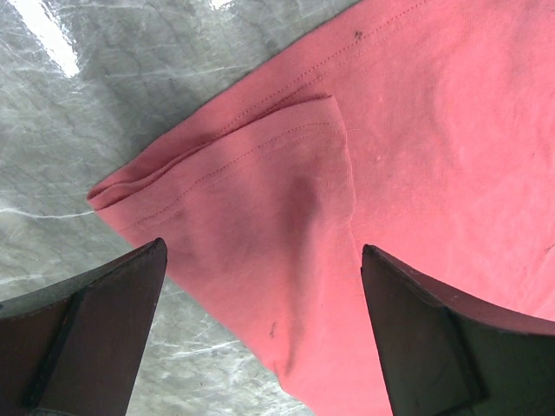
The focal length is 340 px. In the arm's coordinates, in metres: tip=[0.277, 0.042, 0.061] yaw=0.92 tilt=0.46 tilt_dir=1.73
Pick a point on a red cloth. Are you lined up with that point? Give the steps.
Red cloth: pixel (395, 132)
Going straight down, the gripper lands at: (237, 197)
Gap right in the image ~ 0.095 m
Gap up in the image ~ 0.028 m
Image right, in the arm's axes = (cos(yaw), sin(yaw)) = (cos(0.92), sin(0.92)) = (0.606, 0.796)
Image up, in the arm's axes = (-sin(yaw), cos(yaw)) = (-0.796, 0.606)
Move = gap right * image right + gap up * image up = 0.095 * (0.606, 0.796) + 0.028 * (-0.796, 0.606) = (0.035, 0.093) m
New position = tip + move = (0.277, 0.042) + (0.035, 0.093) = (0.312, 0.135) m
Length of the move = sqrt(0.035**2 + 0.093**2) = 0.099 m
Lined up (within 0.02 m)? 0.099 >= 0.02, so no
